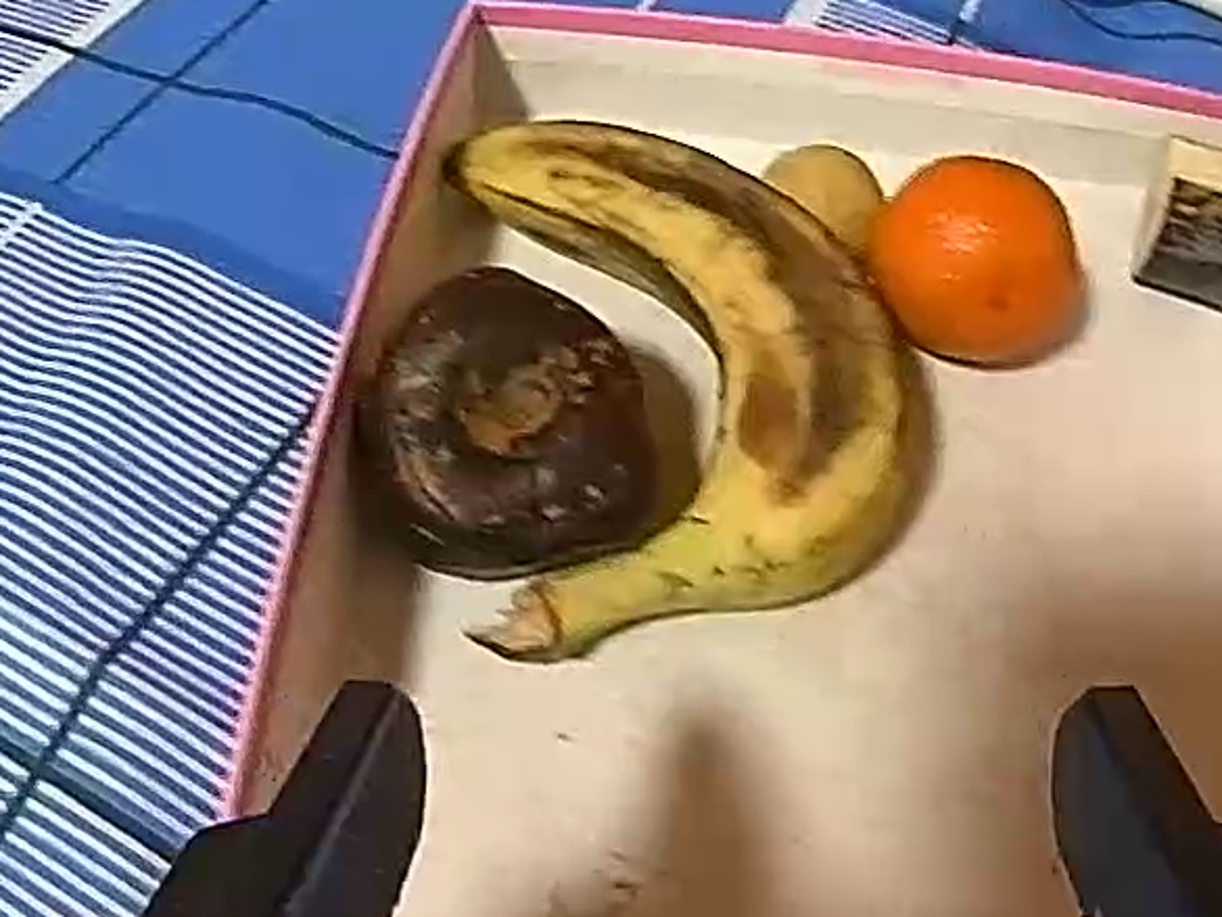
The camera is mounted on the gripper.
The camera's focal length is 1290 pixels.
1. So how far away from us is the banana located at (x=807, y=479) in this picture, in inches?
Close to 7.9 in.
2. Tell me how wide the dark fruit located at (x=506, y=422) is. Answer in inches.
1.8 in or so.
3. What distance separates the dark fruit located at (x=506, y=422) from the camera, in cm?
Approximately 19.6 cm.
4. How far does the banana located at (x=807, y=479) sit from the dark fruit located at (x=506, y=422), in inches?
approx 1.9 in
